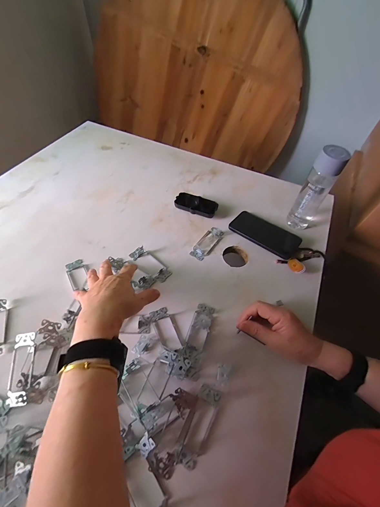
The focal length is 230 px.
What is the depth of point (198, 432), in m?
0.353
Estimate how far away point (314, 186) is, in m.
0.497
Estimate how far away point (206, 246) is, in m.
0.553
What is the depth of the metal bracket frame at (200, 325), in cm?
44.5
